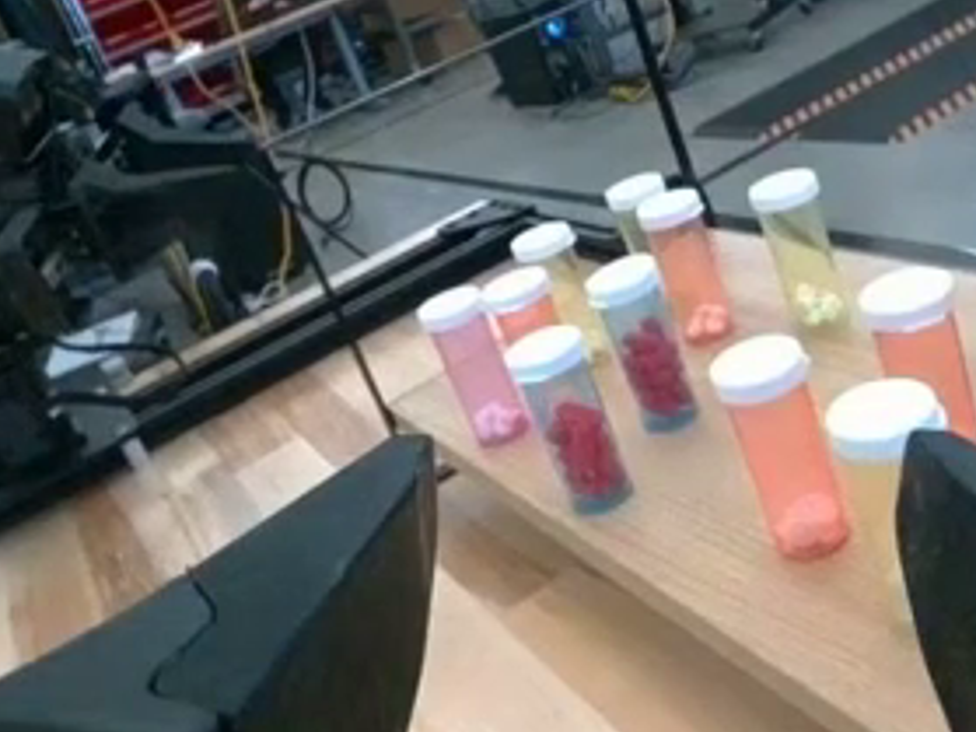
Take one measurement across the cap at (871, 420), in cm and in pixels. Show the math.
Real size ≈ 2.5 cm
Edges: (827, 420), (946, 420)
Size in the image = 946 − 827 = 119 px
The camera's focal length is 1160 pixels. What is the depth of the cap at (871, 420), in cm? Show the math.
Distance from the camera = focal length × real size ÷ size in the image = 1160 × 2.5 ÷ 119 = 24.4 cm
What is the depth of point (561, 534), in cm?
37.1
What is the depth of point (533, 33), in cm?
251.1
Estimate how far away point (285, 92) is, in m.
2.46
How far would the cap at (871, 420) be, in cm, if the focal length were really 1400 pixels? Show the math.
Distance from the camera = focal length × real size ÷ size in the image = 1400 × 2.5 ÷ 119 = 29.4 cm
